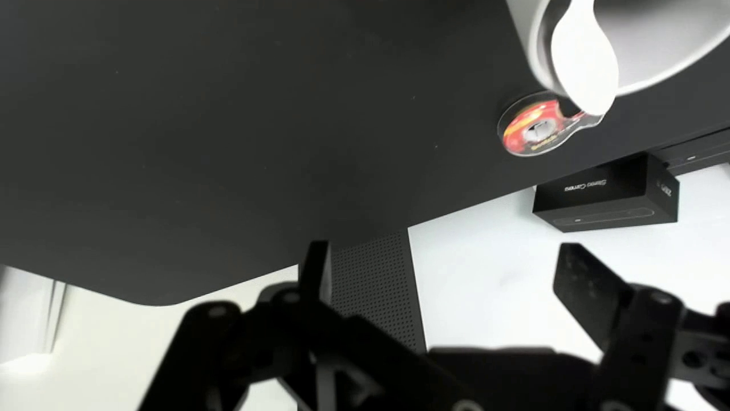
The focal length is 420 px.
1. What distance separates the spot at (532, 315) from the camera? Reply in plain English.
The depth of the spot at (532, 315) is 33.4 in.
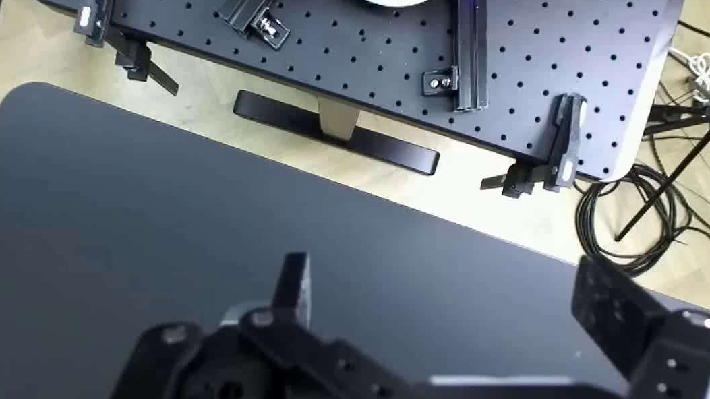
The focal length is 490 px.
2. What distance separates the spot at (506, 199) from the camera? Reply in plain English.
The depth of the spot at (506, 199) is 59.0 in.
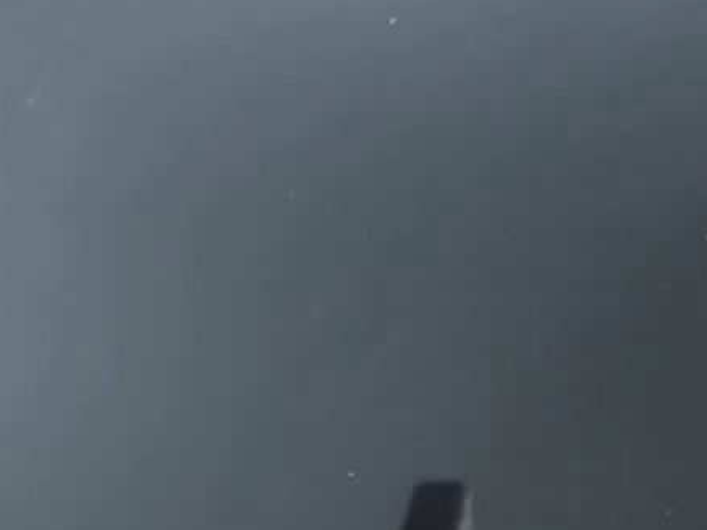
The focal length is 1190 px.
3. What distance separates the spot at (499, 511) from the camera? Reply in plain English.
The depth of the spot at (499, 511) is 18.0 in.
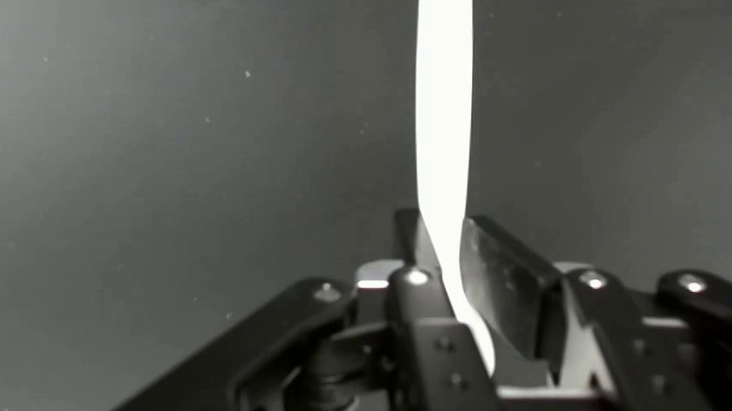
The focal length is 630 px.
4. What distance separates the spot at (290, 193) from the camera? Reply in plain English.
The depth of the spot at (290, 193) is 9.5 in.
